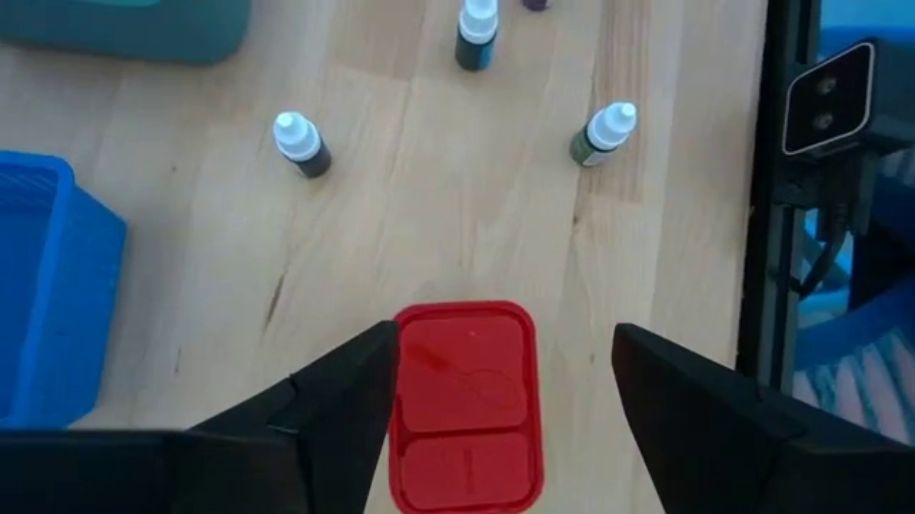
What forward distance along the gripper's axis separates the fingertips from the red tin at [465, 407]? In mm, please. around 21 mm
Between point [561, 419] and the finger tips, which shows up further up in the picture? the finger tips
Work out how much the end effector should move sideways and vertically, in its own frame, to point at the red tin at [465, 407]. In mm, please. 9 mm left; 35 mm down
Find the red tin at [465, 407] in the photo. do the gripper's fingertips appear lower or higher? higher
